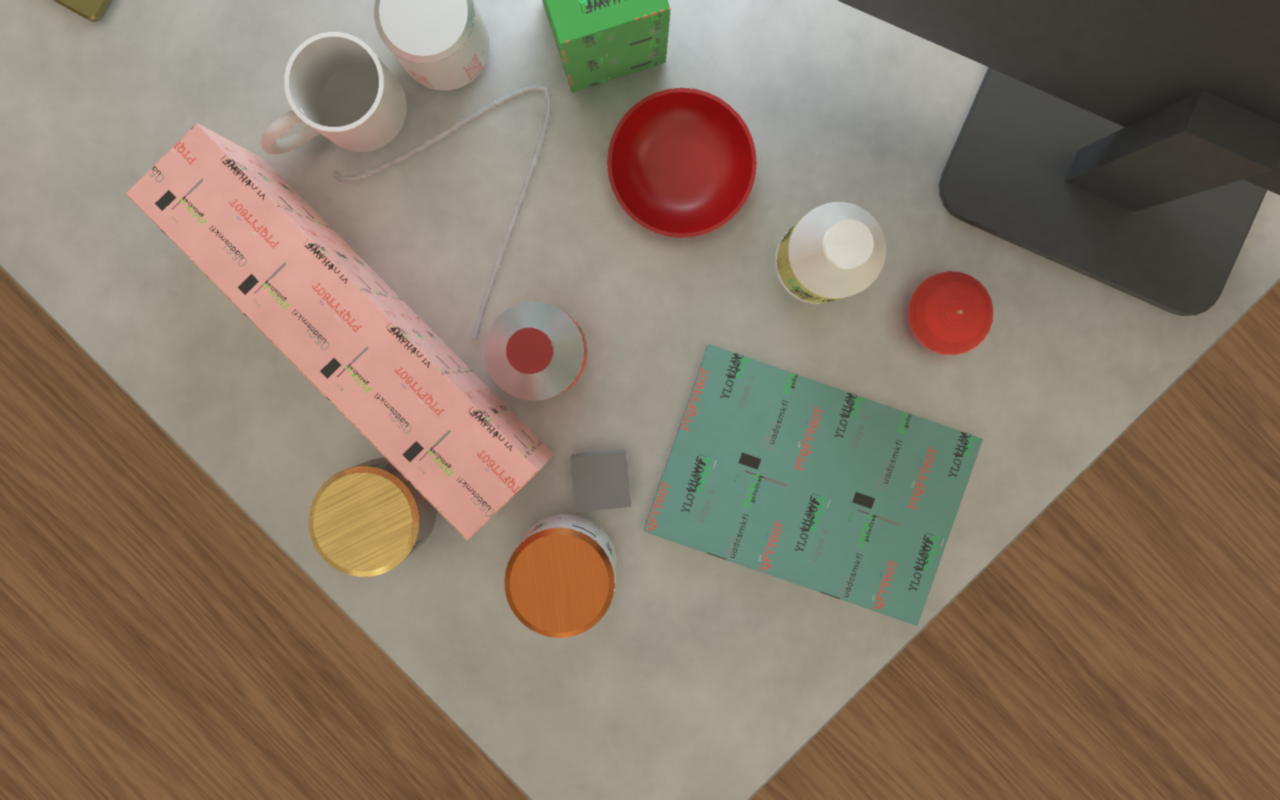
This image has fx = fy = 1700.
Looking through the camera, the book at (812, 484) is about 1222 millimetres away.
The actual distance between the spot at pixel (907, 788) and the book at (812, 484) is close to 917 millimetres.
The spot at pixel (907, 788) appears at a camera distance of 2023 millimetres.
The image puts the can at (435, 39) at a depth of 1109 millimetres.
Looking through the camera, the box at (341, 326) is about 1049 millimetres away.
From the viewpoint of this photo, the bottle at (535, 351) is 1087 millimetres away.
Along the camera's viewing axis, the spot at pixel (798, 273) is 1104 millimetres out.
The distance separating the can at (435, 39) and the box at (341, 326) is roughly 206 millimetres.
